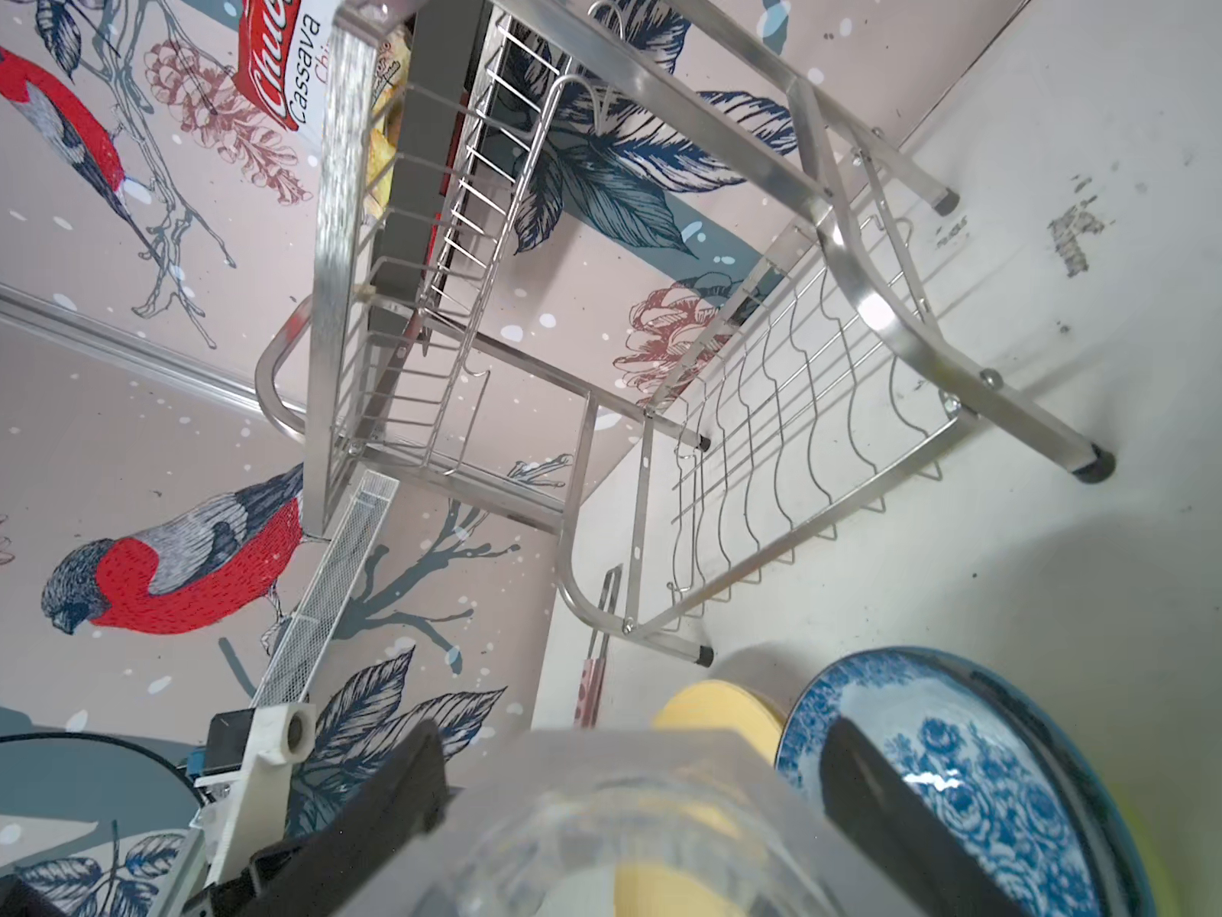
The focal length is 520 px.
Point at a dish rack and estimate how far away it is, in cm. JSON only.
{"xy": [387, 329], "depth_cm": 50.8}
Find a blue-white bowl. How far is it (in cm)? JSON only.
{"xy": [983, 756], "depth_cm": 18.8}
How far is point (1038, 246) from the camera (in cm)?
30.5
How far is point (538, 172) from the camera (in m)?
0.572
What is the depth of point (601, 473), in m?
0.956
